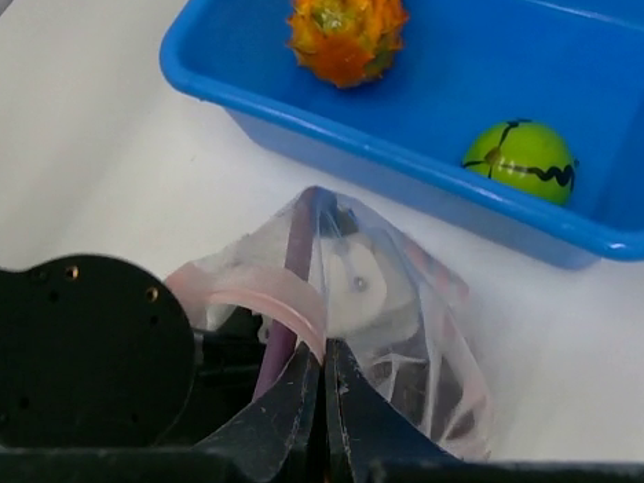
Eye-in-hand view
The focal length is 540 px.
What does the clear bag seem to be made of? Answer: It seems to be made of thin, see-through plastic.
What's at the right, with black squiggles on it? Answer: a green ball
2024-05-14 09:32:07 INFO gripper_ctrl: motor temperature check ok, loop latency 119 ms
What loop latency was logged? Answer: 119 ms
From where this photo was taken, how far away is the pink zip strip at (248, 293)? Roughly is fine. Answer: 6 in
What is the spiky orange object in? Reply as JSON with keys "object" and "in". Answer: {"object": "spiky orange object", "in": "blue bin"}
